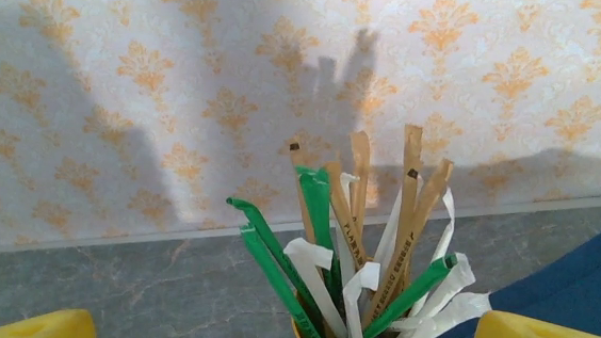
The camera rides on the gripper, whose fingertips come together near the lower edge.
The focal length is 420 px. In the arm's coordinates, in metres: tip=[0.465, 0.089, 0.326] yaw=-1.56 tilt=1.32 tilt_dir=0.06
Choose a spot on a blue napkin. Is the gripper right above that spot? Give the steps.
Blue napkin: pixel (574, 292)
Spot straight below the gripper: below the image
Offset right in the image ~ 0.188 m
Offset up in the image ~ 0.139 m
Image right, in the arm's axes = (cos(yaw), sin(yaw)) = (cos(-1.56), sin(-1.56)) = (0.011, -1.000)
Image up, in the arm's axes = (-sin(yaw), cos(yaw)) = (1.000, 0.011)
Move = offset right * image right + offset up * image up = 0.188 * (0.011, -1.000) + 0.139 * (1.000, 0.011) = (0.141, -0.186) m
Goal = tip + move = (0.465, 0.089) + (0.141, -0.186) = (0.606, -0.097) m
Length of the move = sqrt(0.141**2 + (-0.186)**2) = 0.233 m
Lined up (within 0.02 m)? 0.233 >= 0.02, so no
